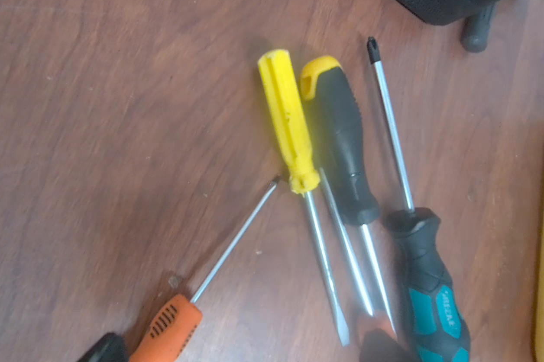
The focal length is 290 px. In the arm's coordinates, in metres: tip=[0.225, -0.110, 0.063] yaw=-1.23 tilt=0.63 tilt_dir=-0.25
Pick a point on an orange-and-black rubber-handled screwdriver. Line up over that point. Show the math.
Orange-and-black rubber-handled screwdriver: at (176, 321)
Going straight down, the gripper lands at: (207, 285)
Error right in the image ≈ -0.017 m
Error up in the image ≈ -0.009 m
Image right, in the arm's axes = (cos(yaw), sin(yaw)) = (cos(-1.23), sin(-1.23)) = (0.334, -0.942)
Image up, in the arm's axes = (-sin(yaw), cos(yaw)) = (0.942, 0.334)
Move = error right · image right + error up · image up = -0.017 · (0.334, -0.942) + (-0.009) · (0.942, 0.334) = (-0.014, 0.013) m
Goal = tip + move = (0.225, -0.110) + (-0.014, 0.013) = (0.211, -0.097) m
Length of the move = √((-0.014)² + 0.013²) = 0.019 m
Lined up before the move (within 0.02 m)? 0.019 < 0.02, so yes
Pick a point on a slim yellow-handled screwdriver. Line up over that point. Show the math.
Slim yellow-handled screwdriver: at (274, 63)
Going straight down, the gripper lands at: (207, 285)
Error right in the image ≈ 0.029 m
Error up in the image ≈ 0.102 m
Image right, in the arm's axes = (cos(yaw), sin(yaw)) = (cos(-1.23), sin(-1.23)) = (0.334, -0.942)
Image up, in the arm's axes = (-sin(yaw), cos(yaw)) = (0.942, 0.334)
Move = error right · image right + error up · image up = 0.029 · (0.334, -0.942) + 0.102 · (0.942, 0.334) = (0.106, 0.007) m
Goal = tip + move = (0.225, -0.110) + (0.106, 0.007) = (0.331, -0.103) m
Length of the move = √(0.106² + 0.007²) = 0.106 m
Lined up before the move (within 0.02 m)? 0.106 ≥ 0.02, so no
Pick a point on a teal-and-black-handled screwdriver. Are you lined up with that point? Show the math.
Teal-and-black-handled screwdriver: at (436, 334)
Going straight down, the gripper lands at: (207, 285)
Error right in the image ≈ 0.130 m
Error up in the image ≈ -0.034 m
Image right, in the arm's axes = (cos(yaw), sin(yaw)) = (cos(-1.23), sin(-1.23)) = (0.334, -0.942)
Image up, in the arm's axes = (-sin(yaw), cos(yaw)) = (0.942, 0.334)
Move = error right · image right + error up · image up = 0.130 · (0.334, -0.942) + (-0.034) · (0.942, 0.334) = (0.011, -0.134) m
Goal = tip + move = (0.225, -0.110) + (0.011, -0.134) = (0.236, -0.244) m
Length of the move = √(0.011² + (-0.134)²) = 0.134 m
Lined up (within 0.02 m)? 0.134 ≥ 0.02, so no
